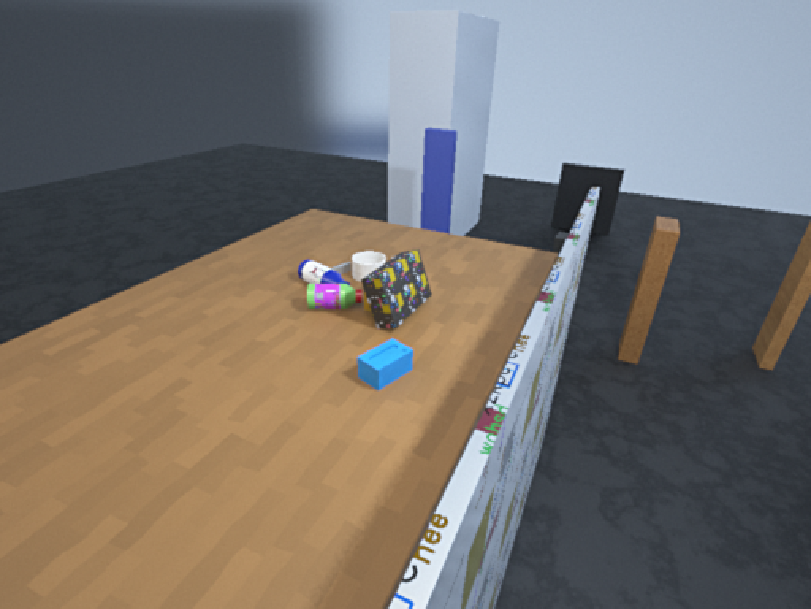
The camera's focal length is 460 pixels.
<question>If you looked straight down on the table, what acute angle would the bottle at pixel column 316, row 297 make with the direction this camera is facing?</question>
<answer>85 deg</answer>
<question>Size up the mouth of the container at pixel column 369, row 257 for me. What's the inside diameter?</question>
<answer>7.8 centimeters</answer>
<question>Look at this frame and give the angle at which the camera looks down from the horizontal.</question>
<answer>28 deg</answer>
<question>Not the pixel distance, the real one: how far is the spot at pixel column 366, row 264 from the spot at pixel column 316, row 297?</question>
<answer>25.4 centimeters</answer>
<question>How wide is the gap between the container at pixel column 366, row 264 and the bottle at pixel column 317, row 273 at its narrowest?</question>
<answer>5.6 centimeters</answer>
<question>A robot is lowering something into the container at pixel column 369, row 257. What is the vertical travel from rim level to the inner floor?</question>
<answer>4.3 centimeters</answer>
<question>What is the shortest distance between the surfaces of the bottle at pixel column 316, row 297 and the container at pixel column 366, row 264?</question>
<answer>10.6 centimeters</answer>
